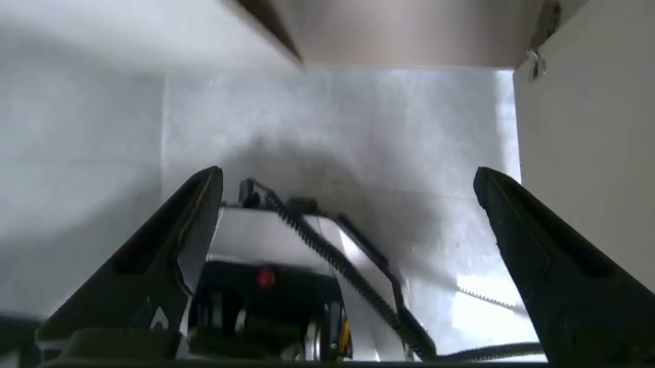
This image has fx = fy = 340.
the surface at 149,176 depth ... 87 cm.
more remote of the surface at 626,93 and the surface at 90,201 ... The surface at 90,201.
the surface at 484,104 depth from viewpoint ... 68 cm.
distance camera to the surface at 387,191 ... 75 cm.
